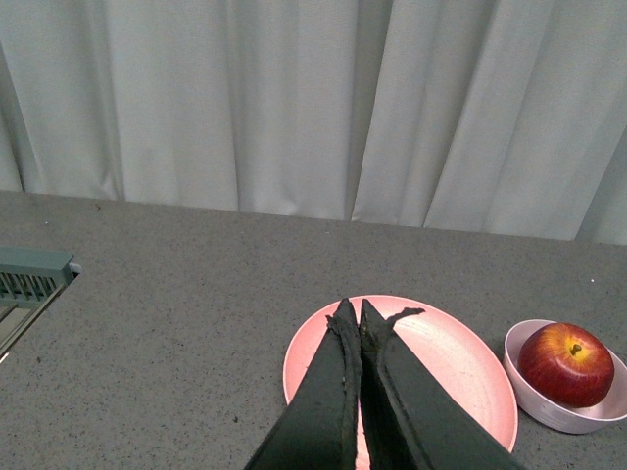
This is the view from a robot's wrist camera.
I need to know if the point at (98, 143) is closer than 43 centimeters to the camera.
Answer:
no
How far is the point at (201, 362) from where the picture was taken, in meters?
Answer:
The depth is 0.427 meters.
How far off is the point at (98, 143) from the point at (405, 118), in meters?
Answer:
I'd say 0.516 meters.
